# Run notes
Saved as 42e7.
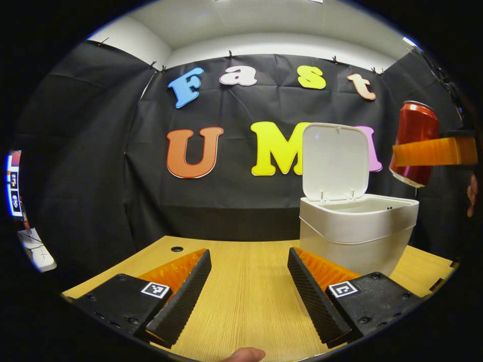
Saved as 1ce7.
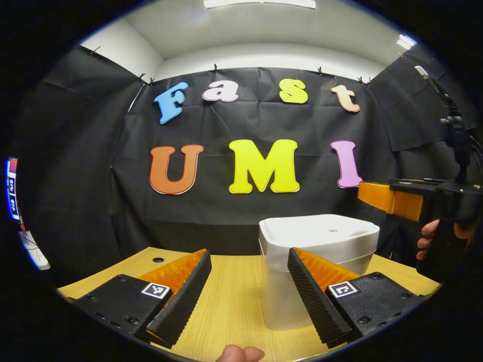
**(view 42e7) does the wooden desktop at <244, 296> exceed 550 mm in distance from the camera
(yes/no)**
no

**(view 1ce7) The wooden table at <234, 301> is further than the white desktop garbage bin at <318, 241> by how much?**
approximately 149 mm

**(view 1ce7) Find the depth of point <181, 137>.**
approximately 816 mm

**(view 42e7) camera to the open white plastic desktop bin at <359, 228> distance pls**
approximately 146 mm

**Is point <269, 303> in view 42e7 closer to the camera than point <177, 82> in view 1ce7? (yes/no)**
yes

